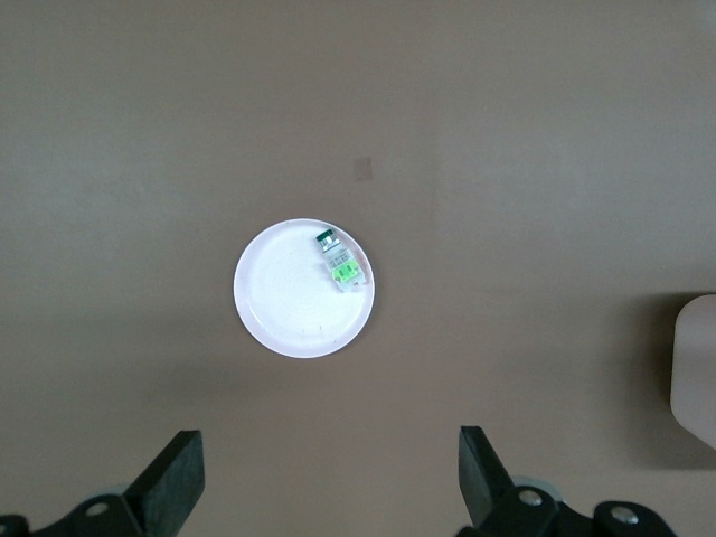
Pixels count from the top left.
**Question:** Say the depth of pixel (x=476, y=473). I need it in mm. Digits only.
**Answer:** 126

**Question:** Estimate the distance from the camera to pixel (x=505, y=301). I need it in mm. Digits only.
**Answer:** 597

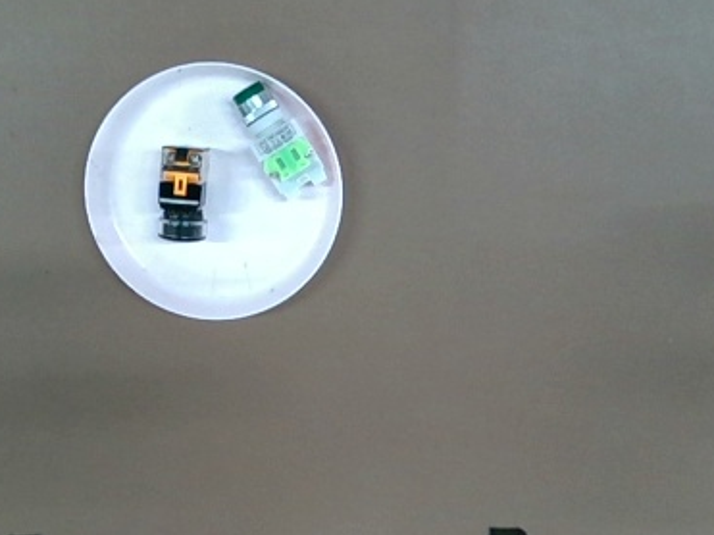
**Question:** Say the depth of pixel (x=372, y=362). I need it in mm. Digits only.
**Answer:** 578

**Question:** Estimate the distance from the camera to pixel (x=584, y=278). I need it in mm. Digits only.
**Answer:** 575

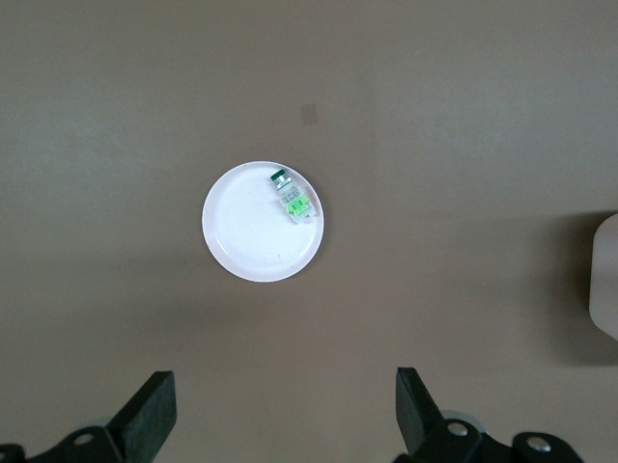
**Question:** Say the depth of pixel (x=245, y=399). I need it in mm. Digits only.
**Answer:** 631

**Question:** Estimate the distance from the camera to pixel (x=322, y=332). I need it in mm. Digits only.
**Answer:** 612

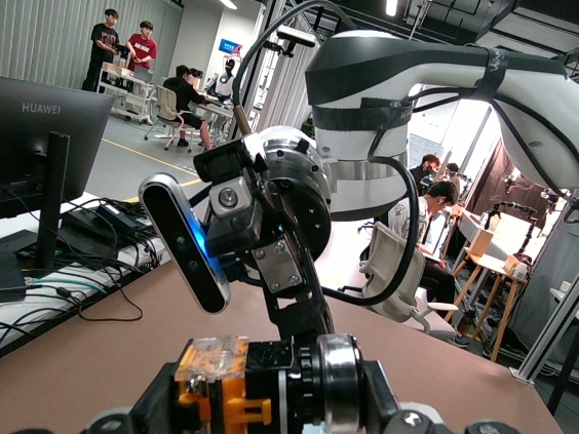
**Question:** Say the depth of pixel (x=236, y=241). I need it in mm. Digits only.
**Answer:** 248

**Question:** Estimate the distance from the camera to pixel (x=354, y=50). I need it in mm. Digits only.
**Answer:** 356

